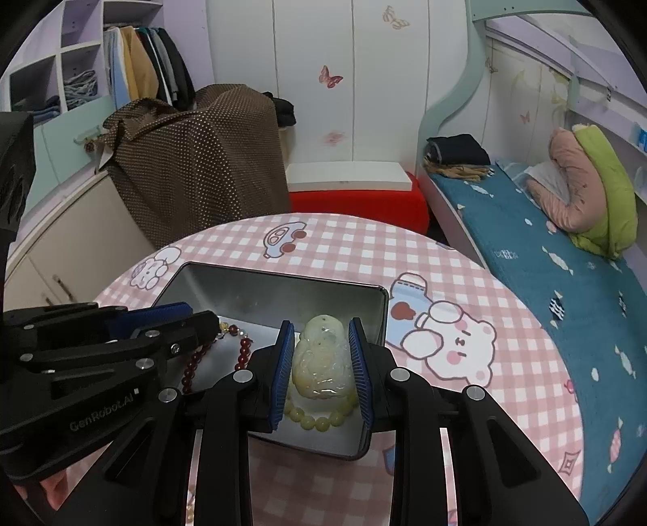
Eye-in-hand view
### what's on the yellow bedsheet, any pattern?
The sheet is teal, with small printed shapes.

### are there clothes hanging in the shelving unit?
Yes, several garments are hanging in it at the upper left.

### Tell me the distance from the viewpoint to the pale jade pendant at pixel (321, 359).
111 mm

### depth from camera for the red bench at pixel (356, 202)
1147 mm

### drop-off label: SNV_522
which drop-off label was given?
SNV_522

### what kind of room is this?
It looks like a bedroom with a bed, shelves and a round table.

